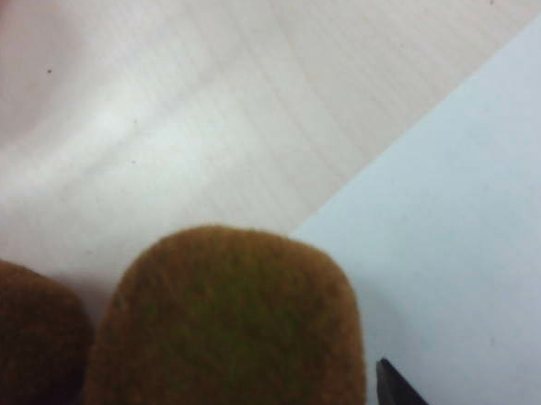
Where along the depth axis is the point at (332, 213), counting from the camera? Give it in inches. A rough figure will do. Around 5 in.
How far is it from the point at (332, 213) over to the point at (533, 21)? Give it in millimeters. Around 78 mm.
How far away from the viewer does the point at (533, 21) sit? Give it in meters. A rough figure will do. Around 0.12 m.
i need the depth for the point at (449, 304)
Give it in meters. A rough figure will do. Around 0.11 m.
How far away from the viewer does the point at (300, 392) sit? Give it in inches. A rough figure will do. Around 3 in.
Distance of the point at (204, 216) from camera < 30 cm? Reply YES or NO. YES.
